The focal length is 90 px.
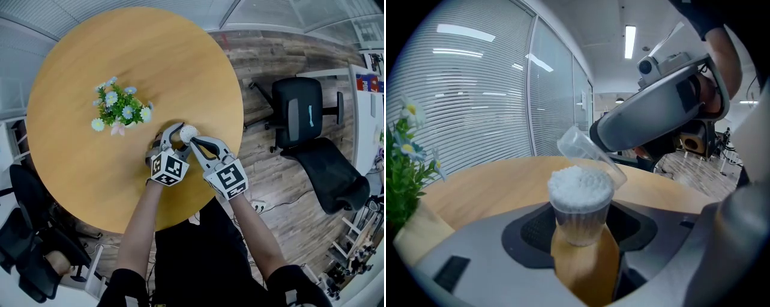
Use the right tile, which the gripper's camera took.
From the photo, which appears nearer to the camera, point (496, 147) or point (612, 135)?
point (612, 135)

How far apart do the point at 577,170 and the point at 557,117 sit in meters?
1.29

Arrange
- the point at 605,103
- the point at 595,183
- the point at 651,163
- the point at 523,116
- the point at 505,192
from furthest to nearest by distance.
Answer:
the point at 605,103 → the point at 523,116 → the point at 651,163 → the point at 505,192 → the point at 595,183

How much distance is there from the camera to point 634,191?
6.15 inches

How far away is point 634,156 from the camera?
7.303 feet

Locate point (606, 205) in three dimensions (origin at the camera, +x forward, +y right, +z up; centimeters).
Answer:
(6.3, 2.1, -4.0)

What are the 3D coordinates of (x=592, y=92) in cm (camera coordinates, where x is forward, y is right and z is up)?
(306.7, 50.1, 241.5)

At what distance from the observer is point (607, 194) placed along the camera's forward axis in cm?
6.4

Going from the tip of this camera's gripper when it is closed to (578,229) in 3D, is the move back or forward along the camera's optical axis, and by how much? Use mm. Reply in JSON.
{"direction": "back", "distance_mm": 44}

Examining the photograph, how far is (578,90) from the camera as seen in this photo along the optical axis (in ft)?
5.97

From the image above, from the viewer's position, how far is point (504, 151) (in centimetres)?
59.5

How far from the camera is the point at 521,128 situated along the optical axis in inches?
28.33

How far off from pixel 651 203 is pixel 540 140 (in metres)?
1.04

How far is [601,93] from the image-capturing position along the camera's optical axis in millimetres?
3090

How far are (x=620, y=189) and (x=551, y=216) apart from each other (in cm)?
14.3

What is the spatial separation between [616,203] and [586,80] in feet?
10.41

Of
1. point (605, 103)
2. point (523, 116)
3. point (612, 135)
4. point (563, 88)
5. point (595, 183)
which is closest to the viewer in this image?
point (612, 135)

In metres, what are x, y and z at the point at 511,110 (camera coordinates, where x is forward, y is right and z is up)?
(0.590, -0.561, 0.364)

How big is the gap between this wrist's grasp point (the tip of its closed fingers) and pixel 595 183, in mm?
49

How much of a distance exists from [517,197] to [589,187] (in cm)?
16.3

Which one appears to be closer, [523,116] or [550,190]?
[550,190]

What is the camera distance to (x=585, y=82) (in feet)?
7.01

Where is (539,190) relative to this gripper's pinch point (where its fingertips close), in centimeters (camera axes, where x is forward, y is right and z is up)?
(6.1, -9.1, -2.3)

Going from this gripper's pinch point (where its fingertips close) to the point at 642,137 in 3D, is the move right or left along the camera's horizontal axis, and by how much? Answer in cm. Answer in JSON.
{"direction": "right", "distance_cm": 2.7}

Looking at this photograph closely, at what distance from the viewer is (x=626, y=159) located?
61.2 cm

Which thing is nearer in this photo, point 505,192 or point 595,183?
point 595,183
